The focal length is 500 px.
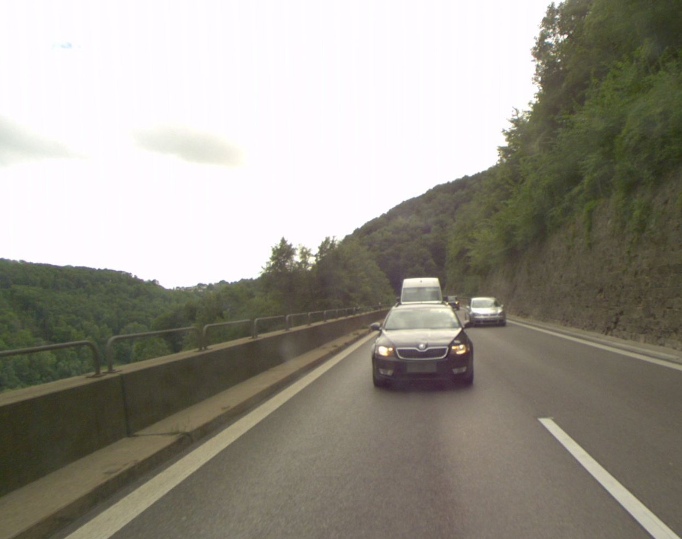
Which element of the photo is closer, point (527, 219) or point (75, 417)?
point (75, 417)

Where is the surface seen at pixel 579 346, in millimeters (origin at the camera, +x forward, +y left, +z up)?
(13743, -7130, -2283)

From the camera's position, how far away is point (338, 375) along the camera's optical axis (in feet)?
35.9

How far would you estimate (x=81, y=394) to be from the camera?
18.2ft

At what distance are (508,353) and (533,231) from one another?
1918 centimetres

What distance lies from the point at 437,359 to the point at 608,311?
951cm

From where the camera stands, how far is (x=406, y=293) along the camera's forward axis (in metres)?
23.5

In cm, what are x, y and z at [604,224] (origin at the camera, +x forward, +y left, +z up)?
(1783, -1015, 173)

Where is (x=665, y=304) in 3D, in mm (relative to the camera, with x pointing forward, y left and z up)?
(11582, -8337, -870)

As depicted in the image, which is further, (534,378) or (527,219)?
(527,219)

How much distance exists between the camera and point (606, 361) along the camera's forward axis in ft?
34.8

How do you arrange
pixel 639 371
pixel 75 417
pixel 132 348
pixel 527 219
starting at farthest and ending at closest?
pixel 527 219, pixel 639 371, pixel 132 348, pixel 75 417

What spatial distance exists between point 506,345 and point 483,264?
3469cm

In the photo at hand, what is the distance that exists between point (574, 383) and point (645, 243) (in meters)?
7.87

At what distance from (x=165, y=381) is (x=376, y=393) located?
349 cm

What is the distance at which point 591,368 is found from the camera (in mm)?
9736

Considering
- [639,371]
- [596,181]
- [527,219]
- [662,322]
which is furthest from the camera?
[527,219]

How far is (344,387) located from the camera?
9451 millimetres

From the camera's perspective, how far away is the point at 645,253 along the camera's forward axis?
1347 centimetres

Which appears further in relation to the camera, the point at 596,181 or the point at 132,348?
the point at 596,181

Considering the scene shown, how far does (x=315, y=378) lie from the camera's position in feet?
35.0

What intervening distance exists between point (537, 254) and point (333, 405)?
2462cm

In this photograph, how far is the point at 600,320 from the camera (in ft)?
52.0
